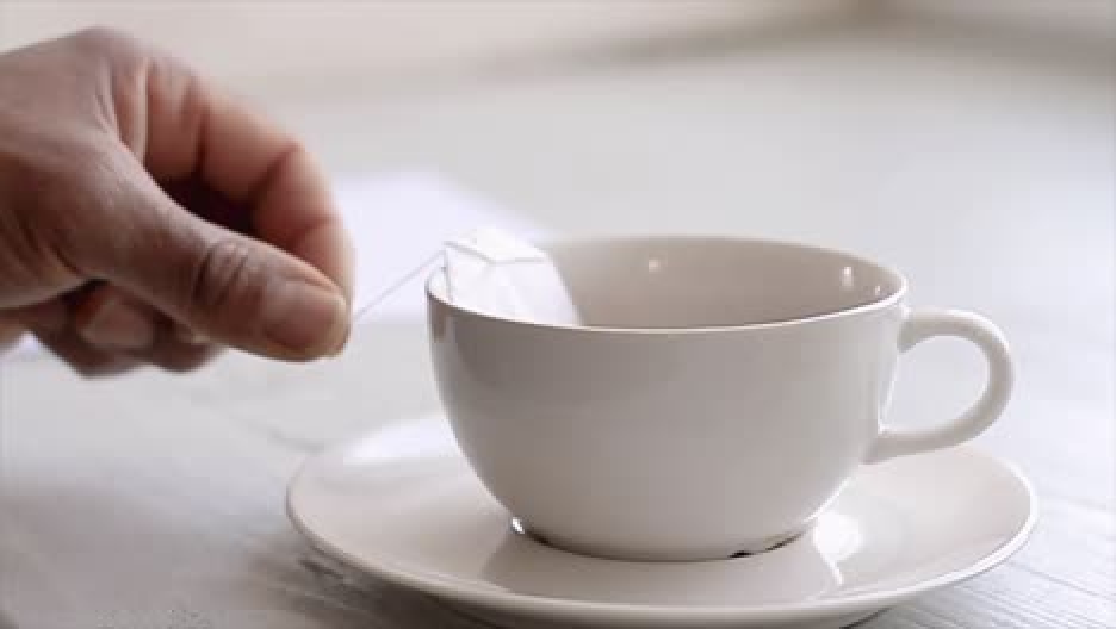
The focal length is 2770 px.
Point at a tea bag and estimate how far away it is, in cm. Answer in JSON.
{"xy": [506, 279], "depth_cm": 60.4}
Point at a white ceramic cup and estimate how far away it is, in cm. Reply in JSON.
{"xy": [690, 394], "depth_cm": 54.0}
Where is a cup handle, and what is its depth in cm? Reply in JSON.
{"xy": [978, 408], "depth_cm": 57.8}
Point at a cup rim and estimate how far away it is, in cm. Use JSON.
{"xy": [687, 329], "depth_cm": 54.9}
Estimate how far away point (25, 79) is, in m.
0.687
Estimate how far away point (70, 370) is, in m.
0.769
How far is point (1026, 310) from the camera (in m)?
0.806
